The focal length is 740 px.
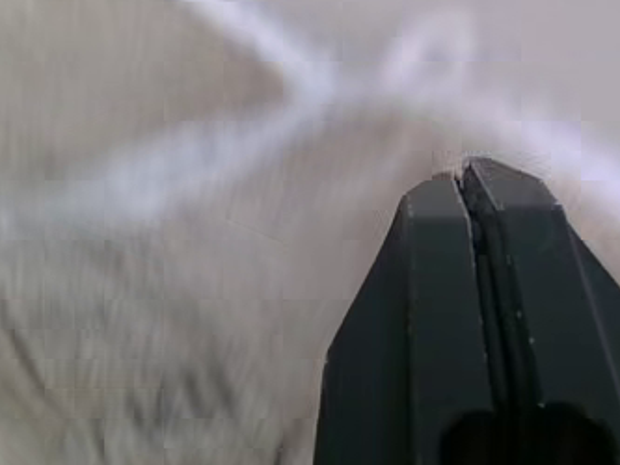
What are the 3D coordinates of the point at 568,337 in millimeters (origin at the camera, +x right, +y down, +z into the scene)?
(22, 9, 62)

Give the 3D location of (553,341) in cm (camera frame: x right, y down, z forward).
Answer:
(2.1, 0.9, 6.1)

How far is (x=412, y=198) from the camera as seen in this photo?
80mm

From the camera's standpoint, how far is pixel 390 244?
0.076 metres

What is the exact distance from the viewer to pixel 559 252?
6.9 centimetres

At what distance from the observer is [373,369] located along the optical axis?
0.208 ft

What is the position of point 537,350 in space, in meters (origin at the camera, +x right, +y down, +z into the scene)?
(0.019, 0.010, 0.061)

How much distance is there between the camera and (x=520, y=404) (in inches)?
2.35

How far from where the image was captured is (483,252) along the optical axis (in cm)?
7.4

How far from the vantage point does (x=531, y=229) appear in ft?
0.234

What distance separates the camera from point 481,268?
72 mm

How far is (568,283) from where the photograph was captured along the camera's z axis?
0.066 meters
